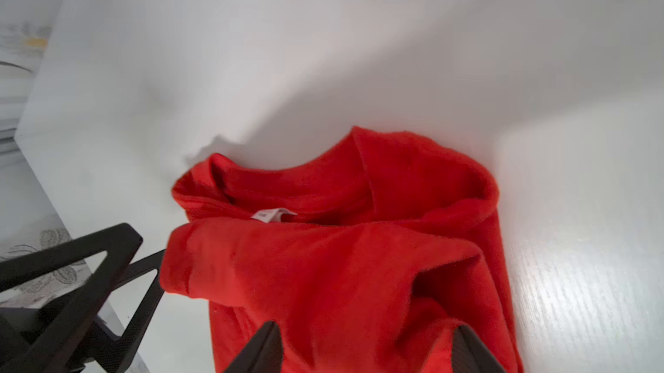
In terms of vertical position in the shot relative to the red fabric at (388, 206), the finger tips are further down.
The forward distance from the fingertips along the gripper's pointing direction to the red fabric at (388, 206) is 6 centimetres.
